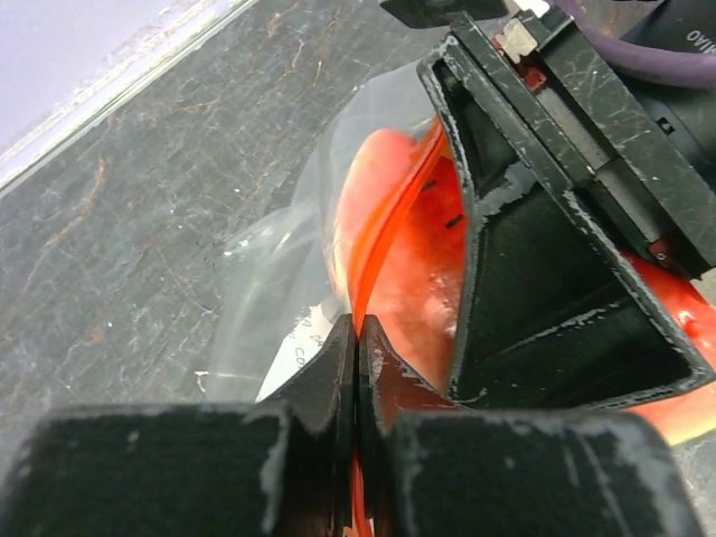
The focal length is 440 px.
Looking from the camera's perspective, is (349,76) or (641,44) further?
(349,76)

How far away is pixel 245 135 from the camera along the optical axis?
1.554 ft

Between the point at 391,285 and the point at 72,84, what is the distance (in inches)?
23.14

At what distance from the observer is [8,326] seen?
485 millimetres

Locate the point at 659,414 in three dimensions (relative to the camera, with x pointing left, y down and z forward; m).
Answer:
(-0.079, 0.039, 0.115)

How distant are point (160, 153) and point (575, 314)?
50.7 cm

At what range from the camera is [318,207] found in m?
0.41

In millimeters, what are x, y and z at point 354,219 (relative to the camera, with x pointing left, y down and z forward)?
(4, -18, 169)

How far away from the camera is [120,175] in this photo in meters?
0.51

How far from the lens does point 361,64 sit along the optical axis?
1.510 feet

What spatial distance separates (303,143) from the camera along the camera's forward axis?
0.45 m

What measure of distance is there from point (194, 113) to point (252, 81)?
0.08m

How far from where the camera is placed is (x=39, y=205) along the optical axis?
0.53m

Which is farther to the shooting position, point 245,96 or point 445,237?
point 245,96

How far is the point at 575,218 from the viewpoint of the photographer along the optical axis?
10.2cm

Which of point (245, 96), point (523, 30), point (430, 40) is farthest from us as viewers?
point (245, 96)

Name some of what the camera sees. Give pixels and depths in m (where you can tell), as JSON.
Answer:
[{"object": "purple cable", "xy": [662, 65]}, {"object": "zip-top bag", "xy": [279, 257], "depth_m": 0.413}]

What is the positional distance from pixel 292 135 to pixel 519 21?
0.38 meters
